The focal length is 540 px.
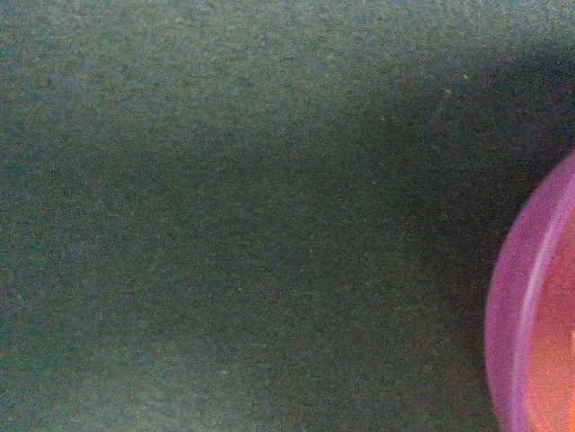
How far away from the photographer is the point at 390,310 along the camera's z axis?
0.391 ft

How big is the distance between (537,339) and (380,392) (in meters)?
0.035

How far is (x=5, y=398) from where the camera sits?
121 millimetres

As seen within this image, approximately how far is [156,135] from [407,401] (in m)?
0.080

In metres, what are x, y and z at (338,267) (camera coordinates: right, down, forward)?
(0.011, 0.011, 0.119)

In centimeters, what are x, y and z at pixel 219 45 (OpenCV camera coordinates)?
(-1.5, -3.7, 12.0)

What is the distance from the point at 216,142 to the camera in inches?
4.71

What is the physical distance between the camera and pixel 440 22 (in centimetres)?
11.9

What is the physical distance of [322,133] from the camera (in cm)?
11.9

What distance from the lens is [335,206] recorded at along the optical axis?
0.119m

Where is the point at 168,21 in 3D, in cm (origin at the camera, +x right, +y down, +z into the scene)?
(-2.6, -4.3, 12.0)

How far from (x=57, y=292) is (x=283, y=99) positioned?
65mm

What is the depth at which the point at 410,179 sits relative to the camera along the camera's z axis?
0.119 meters

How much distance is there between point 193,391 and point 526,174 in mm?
86

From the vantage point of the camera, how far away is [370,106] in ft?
0.390

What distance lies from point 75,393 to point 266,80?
0.263 feet

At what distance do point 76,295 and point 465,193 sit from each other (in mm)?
88

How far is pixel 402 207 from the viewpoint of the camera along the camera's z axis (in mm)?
119
